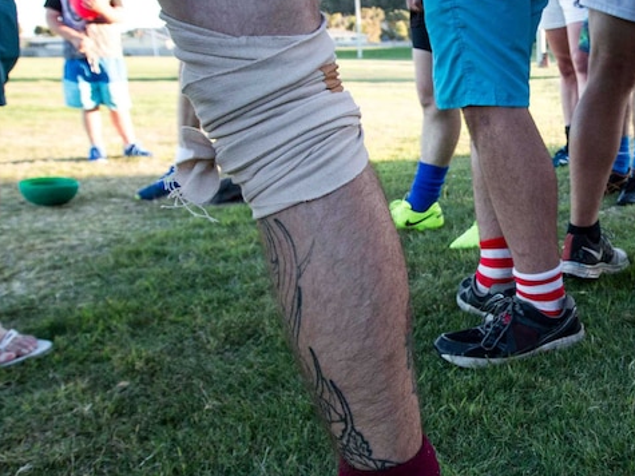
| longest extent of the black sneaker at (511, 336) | 29cm |
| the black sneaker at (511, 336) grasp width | 11cm |
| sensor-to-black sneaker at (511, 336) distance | 172cm |
